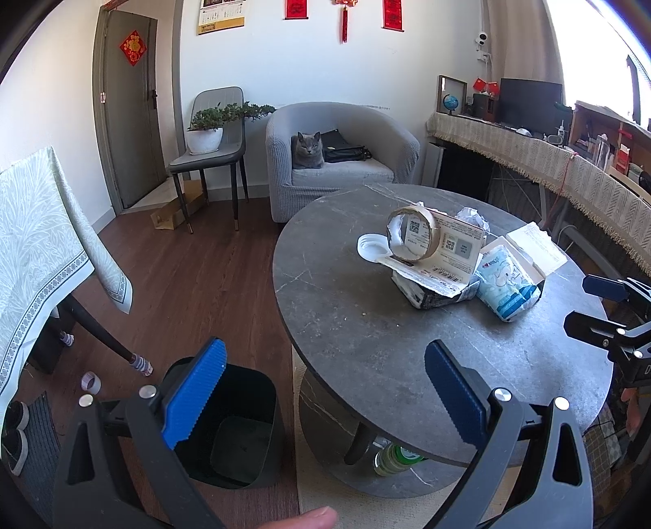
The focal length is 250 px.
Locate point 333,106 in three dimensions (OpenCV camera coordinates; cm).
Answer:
(6.5, -100.8, 131.4)

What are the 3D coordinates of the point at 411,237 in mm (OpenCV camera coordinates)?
(84, -31, 228)

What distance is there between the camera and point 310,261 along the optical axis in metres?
0.250

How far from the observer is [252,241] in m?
1.256

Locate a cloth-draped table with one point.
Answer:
(36, 228)

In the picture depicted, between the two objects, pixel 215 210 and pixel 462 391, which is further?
pixel 215 210

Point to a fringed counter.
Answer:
(549, 162)

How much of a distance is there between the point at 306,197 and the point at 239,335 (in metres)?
0.665

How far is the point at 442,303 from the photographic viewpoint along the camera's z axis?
7.63 inches

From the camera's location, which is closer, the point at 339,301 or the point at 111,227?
the point at 339,301

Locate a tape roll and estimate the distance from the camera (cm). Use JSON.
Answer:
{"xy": [411, 238], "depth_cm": 22.8}

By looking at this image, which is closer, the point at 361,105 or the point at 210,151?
the point at 210,151

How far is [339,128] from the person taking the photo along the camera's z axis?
4.453ft

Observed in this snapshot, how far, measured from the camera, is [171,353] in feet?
2.310

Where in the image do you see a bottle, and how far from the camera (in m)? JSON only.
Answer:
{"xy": [392, 457], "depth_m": 0.293}

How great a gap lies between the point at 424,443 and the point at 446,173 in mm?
1671

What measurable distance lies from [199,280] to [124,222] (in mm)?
1245

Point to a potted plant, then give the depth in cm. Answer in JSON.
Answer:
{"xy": [207, 134], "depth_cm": 109.8}

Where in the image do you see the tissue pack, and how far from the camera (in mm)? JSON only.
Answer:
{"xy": [507, 285], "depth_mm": 185}

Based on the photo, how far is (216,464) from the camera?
0.442 meters

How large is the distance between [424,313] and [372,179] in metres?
1.014

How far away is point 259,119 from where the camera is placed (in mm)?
1360

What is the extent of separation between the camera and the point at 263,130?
4.630 ft
